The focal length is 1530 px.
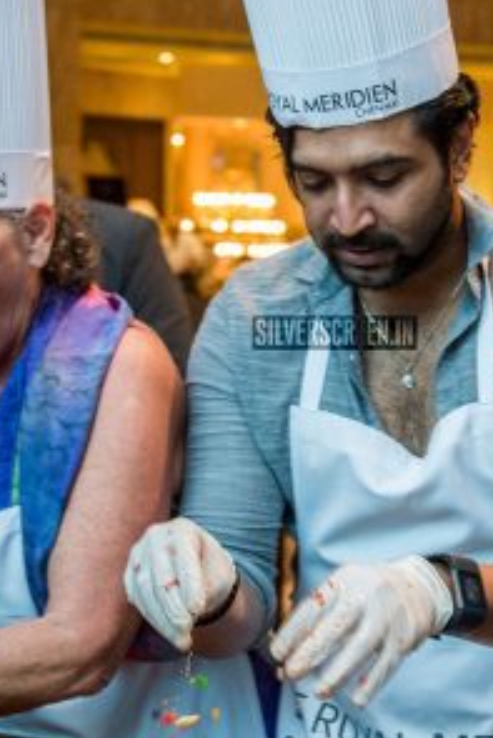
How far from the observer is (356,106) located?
1.74 meters

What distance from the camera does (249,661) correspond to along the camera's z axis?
2.01 metres

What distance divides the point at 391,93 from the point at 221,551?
0.56m

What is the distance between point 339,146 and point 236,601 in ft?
1.76

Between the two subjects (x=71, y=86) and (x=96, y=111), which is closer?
(x=71, y=86)

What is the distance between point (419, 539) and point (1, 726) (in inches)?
24.0

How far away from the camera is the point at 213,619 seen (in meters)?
1.74

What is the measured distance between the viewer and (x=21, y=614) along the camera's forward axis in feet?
6.34

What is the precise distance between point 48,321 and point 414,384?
475 mm

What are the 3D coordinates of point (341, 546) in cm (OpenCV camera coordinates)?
(12, 22, 187)

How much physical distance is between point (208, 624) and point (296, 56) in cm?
67

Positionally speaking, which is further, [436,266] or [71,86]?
[71,86]

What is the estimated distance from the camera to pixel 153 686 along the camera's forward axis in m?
2.05

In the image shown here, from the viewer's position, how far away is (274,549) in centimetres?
192

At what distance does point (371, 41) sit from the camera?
1.77m

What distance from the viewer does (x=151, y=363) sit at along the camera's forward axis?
1.94 m

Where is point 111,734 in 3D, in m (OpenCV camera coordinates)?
(-0.18, 0.48, 2.03)

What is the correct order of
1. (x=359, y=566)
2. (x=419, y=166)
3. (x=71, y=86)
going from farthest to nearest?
(x=71, y=86) → (x=419, y=166) → (x=359, y=566)

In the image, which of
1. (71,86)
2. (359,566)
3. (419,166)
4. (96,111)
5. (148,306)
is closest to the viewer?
(359,566)

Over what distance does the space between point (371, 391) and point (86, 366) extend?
0.35m

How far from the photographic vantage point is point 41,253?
201 centimetres

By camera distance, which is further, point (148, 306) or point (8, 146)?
point (148, 306)

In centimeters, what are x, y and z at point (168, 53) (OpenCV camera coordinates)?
(-63, -259, 1266)
